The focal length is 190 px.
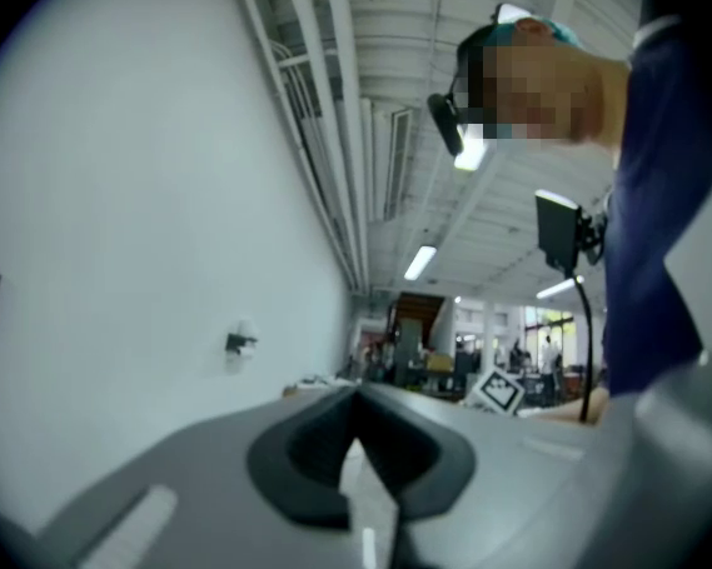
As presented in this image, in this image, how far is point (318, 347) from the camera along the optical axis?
248.8 centimetres

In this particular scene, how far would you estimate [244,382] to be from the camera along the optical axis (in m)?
0.986

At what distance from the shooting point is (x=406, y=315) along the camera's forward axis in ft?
14.897

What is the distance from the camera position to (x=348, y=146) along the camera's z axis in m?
1.277

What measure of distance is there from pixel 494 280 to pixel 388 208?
3032 mm

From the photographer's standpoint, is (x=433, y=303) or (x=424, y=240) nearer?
(x=424, y=240)

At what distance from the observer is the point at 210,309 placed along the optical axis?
0.744 m

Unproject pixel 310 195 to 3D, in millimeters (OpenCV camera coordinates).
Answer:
(-438, -873, 1730)

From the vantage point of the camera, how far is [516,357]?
313.5cm

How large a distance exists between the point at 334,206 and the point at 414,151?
1003mm

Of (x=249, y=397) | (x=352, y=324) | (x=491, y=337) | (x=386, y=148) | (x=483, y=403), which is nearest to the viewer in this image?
(x=483, y=403)

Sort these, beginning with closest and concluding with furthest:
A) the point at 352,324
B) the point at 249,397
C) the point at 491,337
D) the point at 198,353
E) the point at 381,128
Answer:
the point at 198,353 → the point at 249,397 → the point at 381,128 → the point at 491,337 → the point at 352,324

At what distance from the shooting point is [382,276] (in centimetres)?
417.6

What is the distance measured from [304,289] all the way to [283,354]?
67.3 cm

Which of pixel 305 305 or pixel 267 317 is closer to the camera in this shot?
pixel 267 317

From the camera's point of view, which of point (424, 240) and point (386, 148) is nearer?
point (386, 148)

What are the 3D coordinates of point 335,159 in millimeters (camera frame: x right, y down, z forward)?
(-156, -986, 1332)

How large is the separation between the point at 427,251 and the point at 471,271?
1519 mm

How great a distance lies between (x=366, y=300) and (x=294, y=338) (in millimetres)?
3411

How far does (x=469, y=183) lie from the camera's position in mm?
1620

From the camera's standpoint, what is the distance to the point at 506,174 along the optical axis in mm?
1430

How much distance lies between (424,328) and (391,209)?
134.85 inches

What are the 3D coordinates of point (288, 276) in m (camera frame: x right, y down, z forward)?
(-0.558, -0.065, 1.505)
